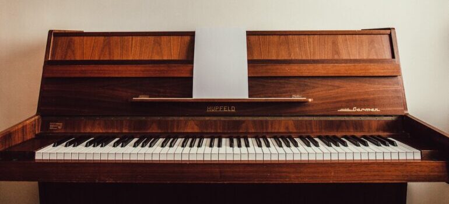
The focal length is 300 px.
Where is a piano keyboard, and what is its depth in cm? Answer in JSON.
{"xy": [230, 150], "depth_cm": 98.7}
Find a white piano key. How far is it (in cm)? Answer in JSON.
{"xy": [409, 148], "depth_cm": 97.1}
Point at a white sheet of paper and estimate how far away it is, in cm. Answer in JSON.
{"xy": [220, 63], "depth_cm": 117.9}
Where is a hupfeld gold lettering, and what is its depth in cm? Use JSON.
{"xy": [220, 108], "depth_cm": 116.3}
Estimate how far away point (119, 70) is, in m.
1.176
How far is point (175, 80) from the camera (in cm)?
118.7
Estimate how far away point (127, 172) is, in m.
0.948
